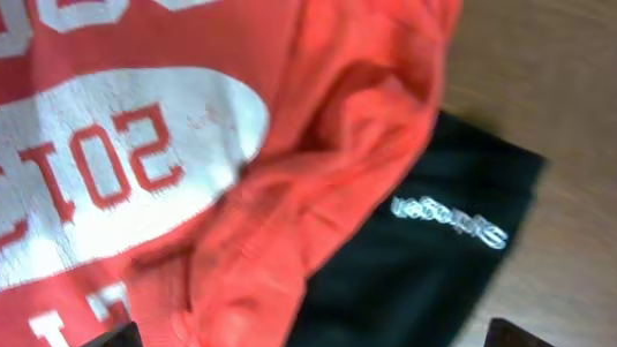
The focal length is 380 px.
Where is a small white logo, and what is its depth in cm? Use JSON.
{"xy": [448, 221], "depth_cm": 16.5}
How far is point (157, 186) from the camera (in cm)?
13.5
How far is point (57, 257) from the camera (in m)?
0.129
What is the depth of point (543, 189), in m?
0.176
